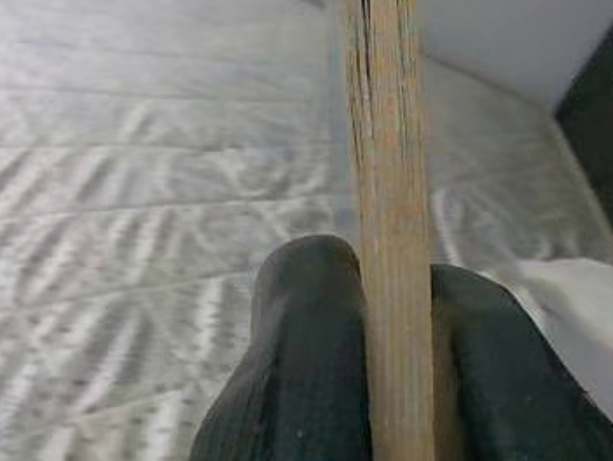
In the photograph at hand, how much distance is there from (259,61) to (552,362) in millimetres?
976

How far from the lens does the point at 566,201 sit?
107.4cm

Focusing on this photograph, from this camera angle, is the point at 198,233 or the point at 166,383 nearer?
the point at 166,383

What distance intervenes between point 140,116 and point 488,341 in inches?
29.18

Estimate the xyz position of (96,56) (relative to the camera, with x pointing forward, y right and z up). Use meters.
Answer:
(0.831, -0.239, 0.199)

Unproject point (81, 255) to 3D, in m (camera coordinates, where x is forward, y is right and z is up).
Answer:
(0.575, -0.178, -0.020)

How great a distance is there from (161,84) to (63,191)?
25.8cm

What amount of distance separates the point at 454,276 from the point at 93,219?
0.571 m

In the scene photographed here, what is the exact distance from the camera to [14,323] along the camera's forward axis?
1.631ft

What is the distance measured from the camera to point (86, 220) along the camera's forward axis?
609 millimetres

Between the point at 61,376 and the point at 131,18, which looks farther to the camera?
the point at 131,18

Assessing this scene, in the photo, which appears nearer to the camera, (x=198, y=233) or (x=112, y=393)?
(x=112, y=393)

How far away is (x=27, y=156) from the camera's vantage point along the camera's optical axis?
64.3cm

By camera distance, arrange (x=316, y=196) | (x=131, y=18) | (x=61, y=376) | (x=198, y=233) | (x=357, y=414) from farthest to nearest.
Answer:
(x=131, y=18), (x=316, y=196), (x=198, y=233), (x=61, y=376), (x=357, y=414)

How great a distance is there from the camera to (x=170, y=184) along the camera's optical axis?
0.698 meters

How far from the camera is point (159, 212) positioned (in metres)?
0.660

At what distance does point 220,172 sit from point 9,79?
8.92 inches

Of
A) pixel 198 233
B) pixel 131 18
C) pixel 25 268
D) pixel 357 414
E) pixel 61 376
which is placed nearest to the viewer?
pixel 357 414

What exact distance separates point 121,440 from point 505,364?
436 millimetres

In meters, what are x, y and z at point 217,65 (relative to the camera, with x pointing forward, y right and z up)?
(0.942, -0.115, 0.216)

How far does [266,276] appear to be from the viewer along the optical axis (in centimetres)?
8.4

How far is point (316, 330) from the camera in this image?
0.212 feet

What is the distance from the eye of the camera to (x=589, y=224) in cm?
104.7
